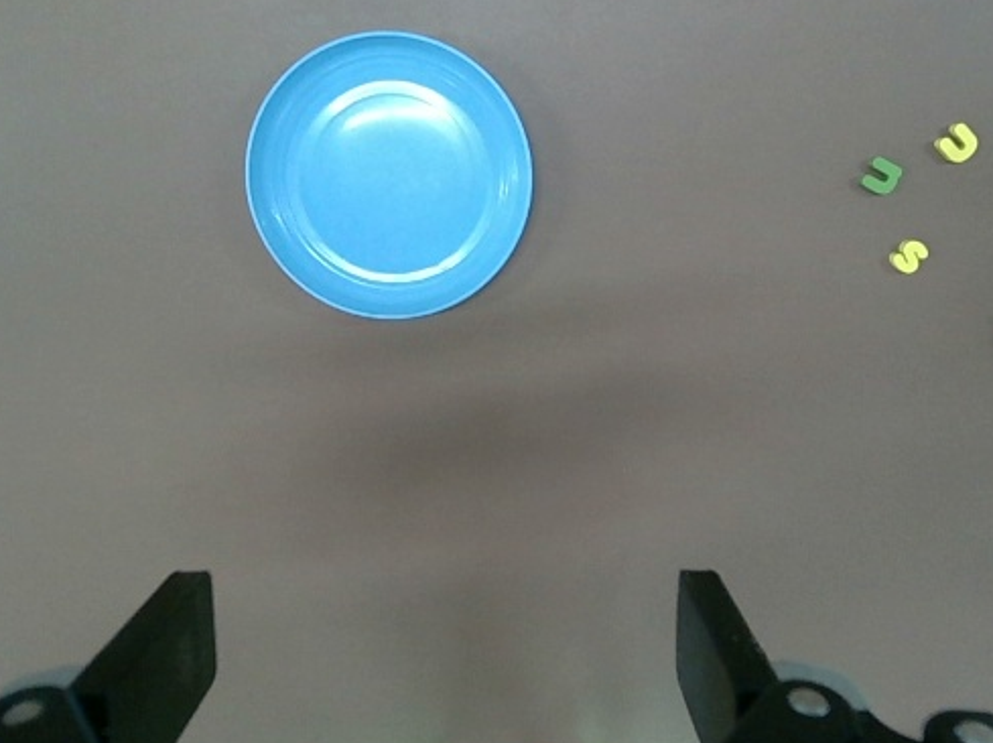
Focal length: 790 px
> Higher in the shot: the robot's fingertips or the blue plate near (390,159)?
The blue plate near (390,159).
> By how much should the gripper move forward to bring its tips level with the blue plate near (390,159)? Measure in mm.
408 millimeters.
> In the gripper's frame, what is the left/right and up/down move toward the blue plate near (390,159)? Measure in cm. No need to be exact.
Left by 7 centimeters / up by 12 centimeters.
